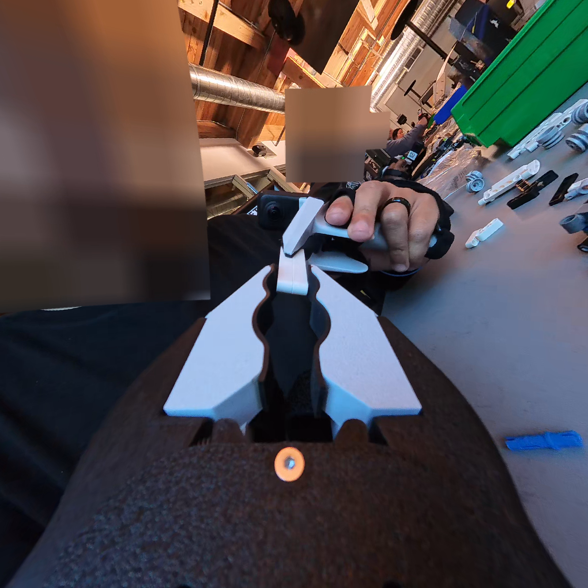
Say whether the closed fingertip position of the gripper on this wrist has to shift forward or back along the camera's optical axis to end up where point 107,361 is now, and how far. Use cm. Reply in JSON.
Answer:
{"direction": "forward", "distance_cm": 7.6}

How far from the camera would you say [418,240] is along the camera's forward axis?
0.682ft

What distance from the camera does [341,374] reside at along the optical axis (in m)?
0.07

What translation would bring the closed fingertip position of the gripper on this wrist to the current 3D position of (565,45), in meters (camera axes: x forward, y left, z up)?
(0.147, -0.330, 0.287)

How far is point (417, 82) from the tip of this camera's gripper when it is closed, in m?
6.86

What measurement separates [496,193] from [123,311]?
0.44m

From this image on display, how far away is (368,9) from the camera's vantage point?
4242 mm

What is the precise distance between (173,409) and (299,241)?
12.0cm

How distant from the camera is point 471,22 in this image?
953mm

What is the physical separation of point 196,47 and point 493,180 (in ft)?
12.27

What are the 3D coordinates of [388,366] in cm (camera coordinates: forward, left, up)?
(7.5, -2.9, -2.2)

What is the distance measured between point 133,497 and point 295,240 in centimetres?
13.7

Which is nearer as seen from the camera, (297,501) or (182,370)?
(297,501)

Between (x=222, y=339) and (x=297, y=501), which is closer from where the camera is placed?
(x=297, y=501)

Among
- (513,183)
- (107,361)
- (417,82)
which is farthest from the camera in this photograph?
(417,82)

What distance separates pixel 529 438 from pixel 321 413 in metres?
0.15

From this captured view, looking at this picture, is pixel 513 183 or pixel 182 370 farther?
pixel 513 183

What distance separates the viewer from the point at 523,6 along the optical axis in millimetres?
832

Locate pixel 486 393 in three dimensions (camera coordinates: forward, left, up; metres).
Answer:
(0.135, -0.106, -0.054)

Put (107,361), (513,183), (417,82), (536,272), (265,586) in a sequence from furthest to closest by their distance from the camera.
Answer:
(417,82)
(513,183)
(107,361)
(536,272)
(265,586)

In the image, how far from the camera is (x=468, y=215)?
328 mm

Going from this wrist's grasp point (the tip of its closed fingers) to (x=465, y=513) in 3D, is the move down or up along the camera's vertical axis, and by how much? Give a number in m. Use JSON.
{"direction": "down", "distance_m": 0.053}

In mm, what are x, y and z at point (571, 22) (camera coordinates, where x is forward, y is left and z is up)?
(289, -326, 319)

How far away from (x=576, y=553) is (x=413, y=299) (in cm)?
23.5

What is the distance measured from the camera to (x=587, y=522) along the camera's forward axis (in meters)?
0.08

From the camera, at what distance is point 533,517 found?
8.8cm

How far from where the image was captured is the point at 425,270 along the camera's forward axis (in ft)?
1.05
